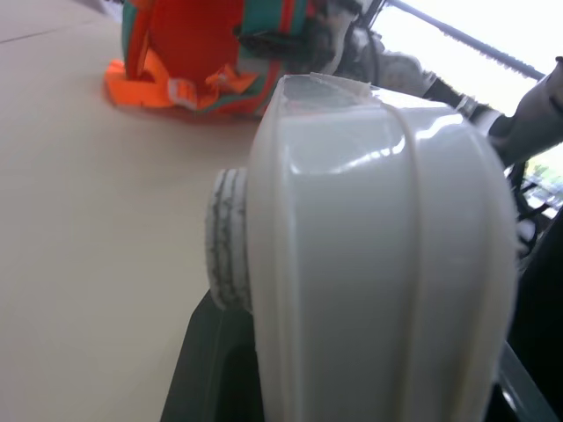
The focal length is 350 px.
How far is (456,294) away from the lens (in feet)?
0.176

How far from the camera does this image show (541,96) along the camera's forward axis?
326 mm

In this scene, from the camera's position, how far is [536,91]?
0.335 meters

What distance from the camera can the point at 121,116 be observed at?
0.292 metres

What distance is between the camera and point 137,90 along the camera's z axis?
0.313 metres

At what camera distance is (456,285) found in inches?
2.10

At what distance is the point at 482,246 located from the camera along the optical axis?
53 mm

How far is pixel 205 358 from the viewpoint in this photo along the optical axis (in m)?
0.059
